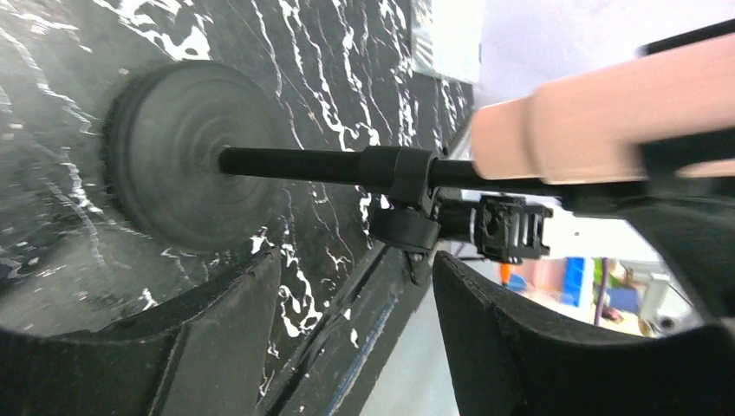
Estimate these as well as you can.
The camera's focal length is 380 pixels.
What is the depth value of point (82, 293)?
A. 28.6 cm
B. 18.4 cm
B. 18.4 cm
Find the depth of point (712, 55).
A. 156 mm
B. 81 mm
B. 81 mm
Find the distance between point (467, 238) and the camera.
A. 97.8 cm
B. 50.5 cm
B. 50.5 cm
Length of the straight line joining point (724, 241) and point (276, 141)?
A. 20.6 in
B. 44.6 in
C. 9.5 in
C. 9.5 in
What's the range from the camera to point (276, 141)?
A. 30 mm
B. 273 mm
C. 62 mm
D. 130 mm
B. 273 mm
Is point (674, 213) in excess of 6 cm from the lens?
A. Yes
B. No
A. Yes
